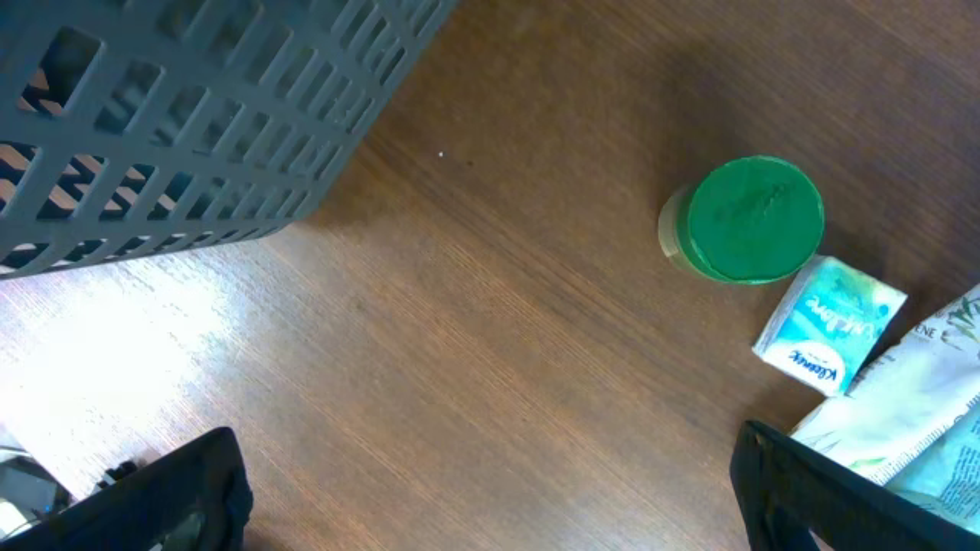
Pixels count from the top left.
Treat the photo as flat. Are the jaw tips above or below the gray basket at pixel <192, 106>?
Below.
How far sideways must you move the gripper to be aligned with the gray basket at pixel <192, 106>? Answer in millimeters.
Left by 113mm.
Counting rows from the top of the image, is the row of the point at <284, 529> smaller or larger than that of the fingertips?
Larger.
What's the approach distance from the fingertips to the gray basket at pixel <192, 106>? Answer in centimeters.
Around 12.4cm.
